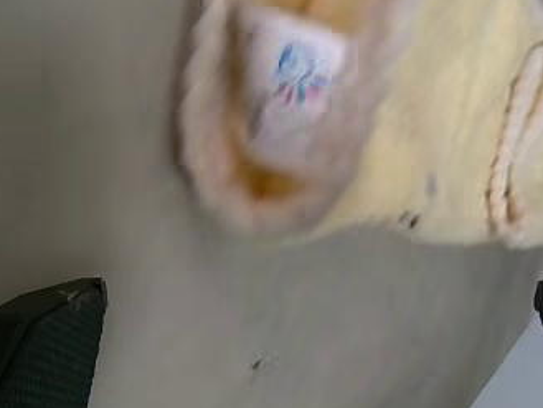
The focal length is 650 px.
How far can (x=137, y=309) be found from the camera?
11.5 cm

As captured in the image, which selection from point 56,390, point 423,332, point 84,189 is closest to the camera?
point 56,390

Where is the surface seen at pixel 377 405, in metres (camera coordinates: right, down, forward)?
(0.042, 0.080, 0.254)

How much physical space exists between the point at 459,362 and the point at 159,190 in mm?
287

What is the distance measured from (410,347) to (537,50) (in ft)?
0.447

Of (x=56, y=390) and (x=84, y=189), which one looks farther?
(x=84, y=189)

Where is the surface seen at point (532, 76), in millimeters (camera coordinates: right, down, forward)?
(106, -52, 272)

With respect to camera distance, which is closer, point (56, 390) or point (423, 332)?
point (56, 390)

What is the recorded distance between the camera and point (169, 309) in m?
0.123

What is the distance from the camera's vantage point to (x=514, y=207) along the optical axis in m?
0.273

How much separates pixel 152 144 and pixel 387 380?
0.595ft

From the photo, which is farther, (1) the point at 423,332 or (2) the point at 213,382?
(1) the point at 423,332

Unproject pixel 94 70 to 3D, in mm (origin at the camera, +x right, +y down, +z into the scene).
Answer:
(-26, -20, 97)

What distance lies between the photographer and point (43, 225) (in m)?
0.095

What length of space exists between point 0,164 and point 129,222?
0.026 meters

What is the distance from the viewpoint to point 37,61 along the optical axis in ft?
0.291

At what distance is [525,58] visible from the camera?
10.62 inches

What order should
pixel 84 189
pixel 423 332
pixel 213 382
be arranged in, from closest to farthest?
1. pixel 84 189
2. pixel 213 382
3. pixel 423 332

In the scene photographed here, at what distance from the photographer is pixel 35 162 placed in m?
0.092

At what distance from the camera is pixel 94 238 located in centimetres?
10.3

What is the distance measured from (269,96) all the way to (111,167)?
0.093ft

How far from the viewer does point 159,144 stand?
110 mm

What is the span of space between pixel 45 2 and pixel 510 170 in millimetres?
220
